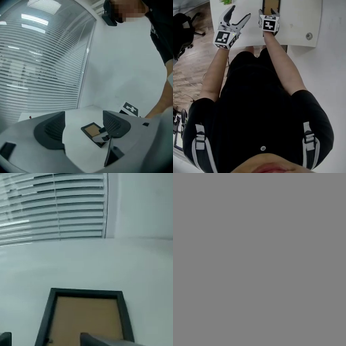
- Range to the spot at pixel [38, 212]?
- ~361 millimeters
- Looking at this photo, would you say the spot at pixel [144, 235] is nearer to the camera than the spot at pixel [128, 185]?
- No
- distance the spot at pixel [104, 248] and the spot at pixel [144, 235]
- ~205 millimeters
- What's the as-the-crow-flies distance from the spot at pixel [24, 280] to the spot at pixel [129, 234]?
- ~384 millimeters
